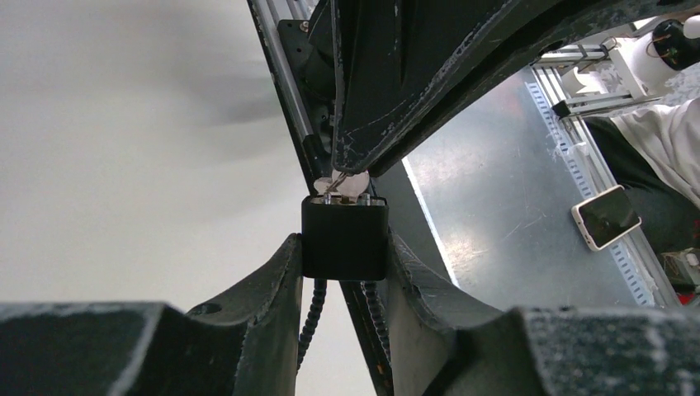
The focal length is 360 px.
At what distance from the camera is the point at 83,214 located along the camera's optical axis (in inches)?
12.43

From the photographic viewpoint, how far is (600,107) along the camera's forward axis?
2.339 ft

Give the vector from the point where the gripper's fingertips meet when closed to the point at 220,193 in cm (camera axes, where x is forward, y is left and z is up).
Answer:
(22.2, 13.6, 2.3)

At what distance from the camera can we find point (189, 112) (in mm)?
388

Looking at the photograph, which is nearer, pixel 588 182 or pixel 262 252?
pixel 262 252

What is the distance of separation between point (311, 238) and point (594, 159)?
0.727 m

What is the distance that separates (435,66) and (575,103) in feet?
2.348

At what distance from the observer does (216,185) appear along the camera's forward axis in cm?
37.3

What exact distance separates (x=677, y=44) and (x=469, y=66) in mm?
925

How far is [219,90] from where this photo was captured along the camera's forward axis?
0.412m

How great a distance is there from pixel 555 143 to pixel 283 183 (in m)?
0.514

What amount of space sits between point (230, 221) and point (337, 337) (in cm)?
16.5

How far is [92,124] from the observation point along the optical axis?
1.129 ft

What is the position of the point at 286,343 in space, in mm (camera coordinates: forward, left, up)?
(91, 17, -37)

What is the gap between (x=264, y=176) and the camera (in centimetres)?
39.8

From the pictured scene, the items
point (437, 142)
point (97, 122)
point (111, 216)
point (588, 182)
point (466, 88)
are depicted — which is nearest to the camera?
point (466, 88)

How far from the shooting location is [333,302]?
0.383 meters

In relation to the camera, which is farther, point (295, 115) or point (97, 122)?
point (295, 115)

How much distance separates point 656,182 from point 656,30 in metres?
0.330

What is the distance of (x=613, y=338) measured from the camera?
3.3 cm

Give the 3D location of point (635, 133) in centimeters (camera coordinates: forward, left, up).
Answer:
(91.1, -73.3, 17.0)

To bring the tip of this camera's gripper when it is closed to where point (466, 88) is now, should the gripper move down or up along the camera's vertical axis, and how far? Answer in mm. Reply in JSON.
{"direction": "up", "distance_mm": 55}

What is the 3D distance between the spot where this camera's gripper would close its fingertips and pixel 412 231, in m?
0.308

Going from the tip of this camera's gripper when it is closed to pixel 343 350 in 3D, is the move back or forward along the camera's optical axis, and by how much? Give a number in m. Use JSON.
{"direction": "forward", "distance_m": 0.221}

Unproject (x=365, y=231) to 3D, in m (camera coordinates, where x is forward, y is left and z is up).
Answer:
(0.133, -0.005, -0.012)

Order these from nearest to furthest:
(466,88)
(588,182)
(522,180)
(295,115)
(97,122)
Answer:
(466,88) → (97,122) → (295,115) → (522,180) → (588,182)

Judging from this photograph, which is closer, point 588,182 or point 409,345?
point 409,345
